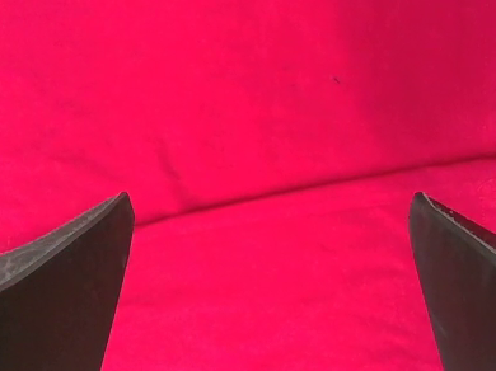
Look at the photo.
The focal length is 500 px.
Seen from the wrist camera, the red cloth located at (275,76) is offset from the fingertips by 3 millimetres to the right.
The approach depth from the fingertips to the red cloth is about 115 millimetres.
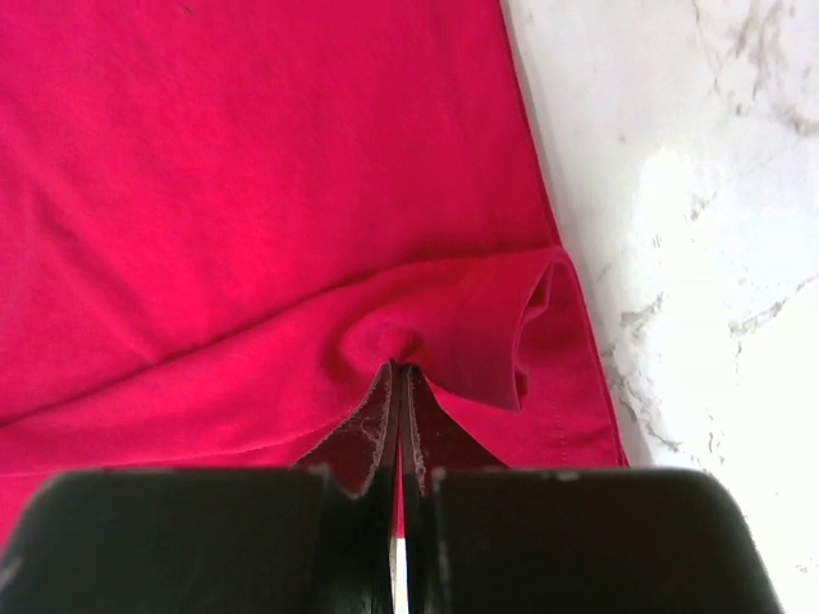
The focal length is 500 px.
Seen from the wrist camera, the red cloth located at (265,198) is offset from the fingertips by 47 millimetres to the left.
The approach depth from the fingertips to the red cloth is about 60 millimetres.
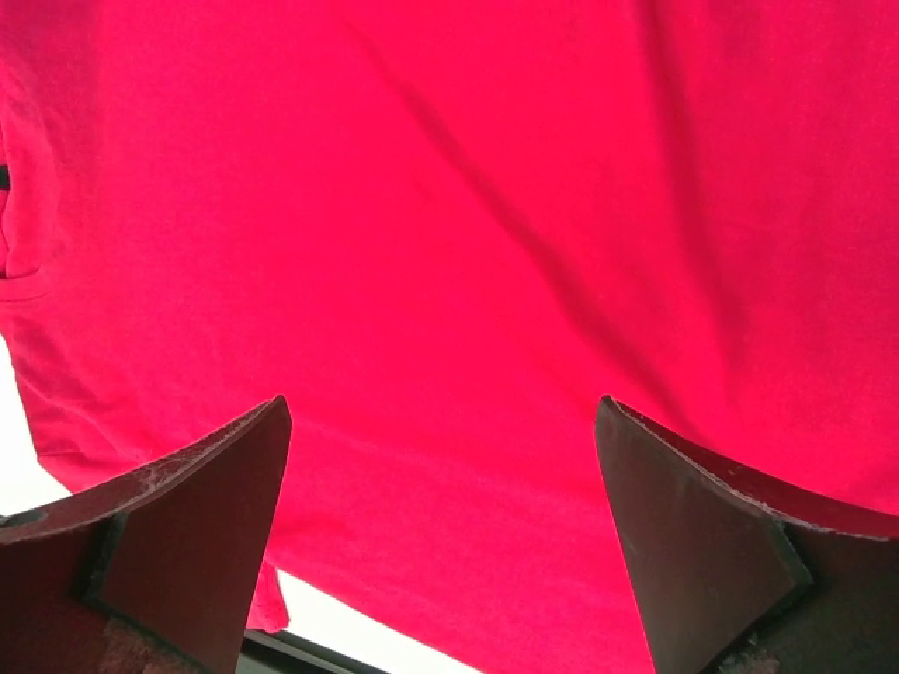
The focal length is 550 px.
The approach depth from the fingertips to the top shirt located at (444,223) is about 116 millimetres.
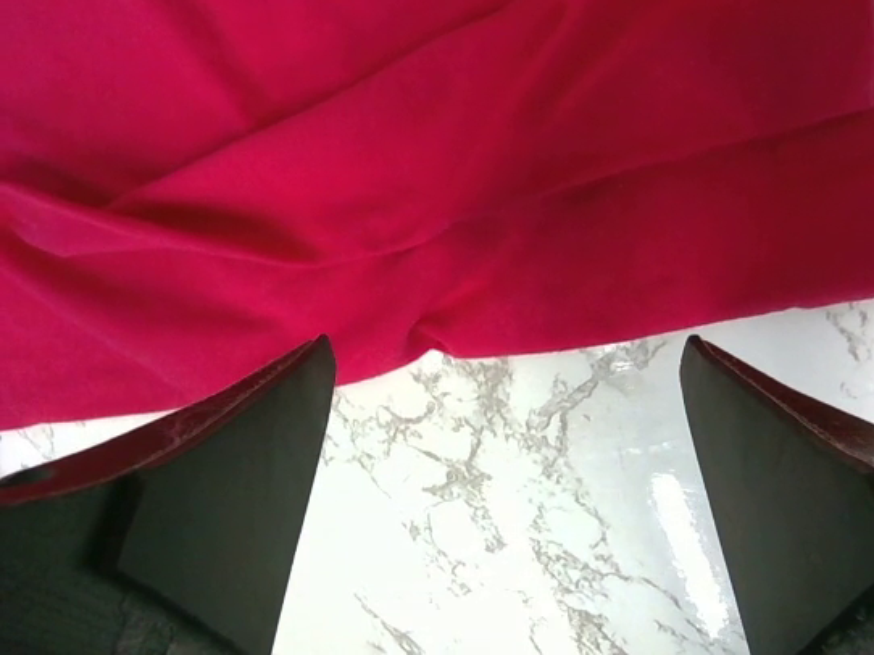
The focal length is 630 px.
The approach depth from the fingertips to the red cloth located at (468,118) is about 63 millimetres.
